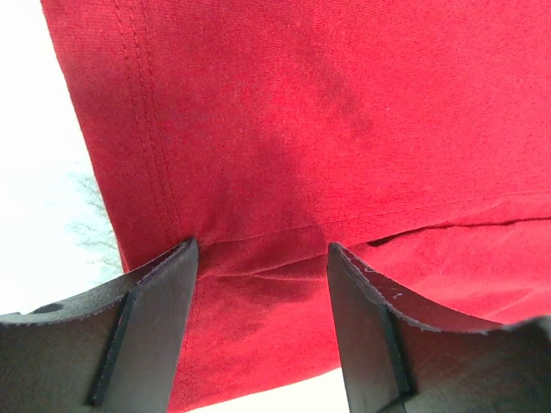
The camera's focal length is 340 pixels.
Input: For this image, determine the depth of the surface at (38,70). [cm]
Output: 10.7 cm
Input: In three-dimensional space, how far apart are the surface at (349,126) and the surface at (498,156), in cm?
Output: 9.2 cm
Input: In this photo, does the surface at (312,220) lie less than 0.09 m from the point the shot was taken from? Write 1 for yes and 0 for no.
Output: 0
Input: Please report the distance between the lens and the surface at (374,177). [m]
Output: 0.160 m
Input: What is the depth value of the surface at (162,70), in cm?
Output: 11.3 cm
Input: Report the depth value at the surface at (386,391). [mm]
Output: 71 mm
